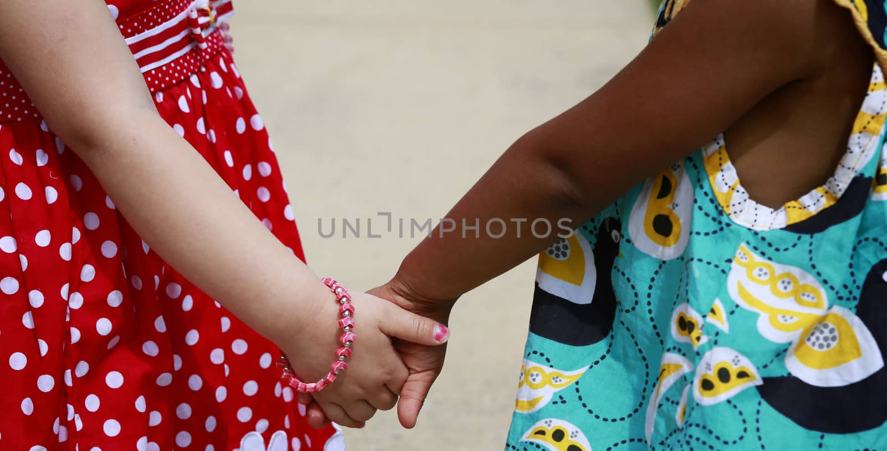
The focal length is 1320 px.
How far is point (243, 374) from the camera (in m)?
0.71
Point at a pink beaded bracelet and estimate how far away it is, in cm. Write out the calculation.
Position in the image: (339, 353)
Edge pixels: (304, 393), (350, 297)
Size in pixels = √((350 - 304)² + (393 - 297)²) = 106 px
Real size ≈ 5.4 cm
Distance from the camera = focal length × real size / size in pixels = 1320 × 5.4 / 106 = 67.2 cm
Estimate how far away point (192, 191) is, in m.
0.62
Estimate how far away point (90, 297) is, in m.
0.64
